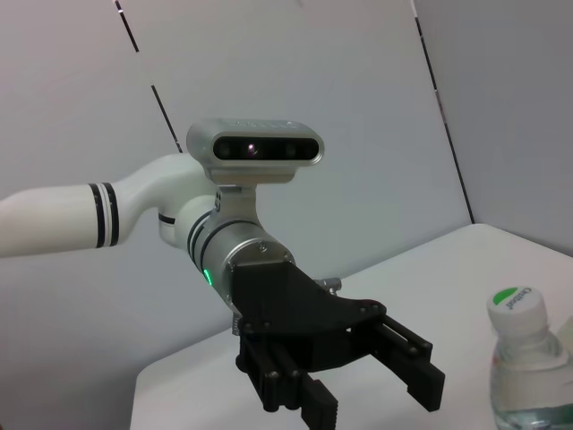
The Euclidean distance from the bottle @ 527,359 to the spot at pixel 402,205 measures 22 inches.
The z-distance from the camera to the bottle @ 527,359 is 13 inches.
The distance separating the spot at pixel 462,285 and the spot at pixel 383,30 is roughly 15 inches.
The z-distance from the camera to the spot at pixel 152,57 is 29 inches.
Measured from the camera, the farther of the spot at pixel 402,205 and the spot at pixel 462,285 is the spot at pixel 402,205.
The camera is separated from the spot at pixel 383,30 by 32 inches.
Of the spot at pixel 350,219 and the spot at pixel 3,150, the one farther from the camera is the spot at pixel 350,219.
